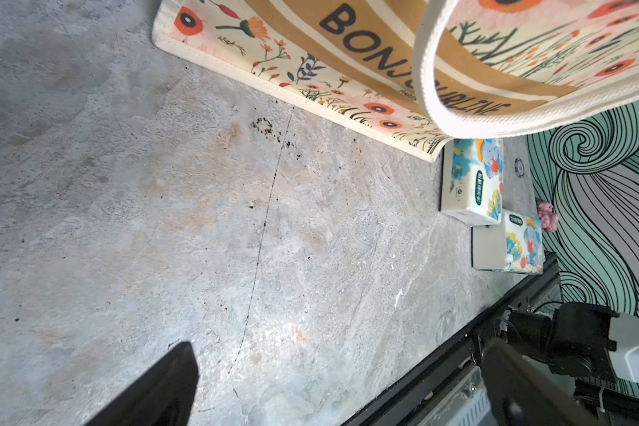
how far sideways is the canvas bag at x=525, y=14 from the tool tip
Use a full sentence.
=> The lateral offset of the canvas bag from the gripper fingertips is 0.099m right.
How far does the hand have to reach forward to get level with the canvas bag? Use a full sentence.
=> Along where the gripper points, the separation between its tips and the canvas bag is 0.117m.
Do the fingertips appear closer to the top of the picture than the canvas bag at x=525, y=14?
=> No.
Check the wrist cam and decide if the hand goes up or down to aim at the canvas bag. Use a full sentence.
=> In image space, the end effector points at the canvas bag after moving up.
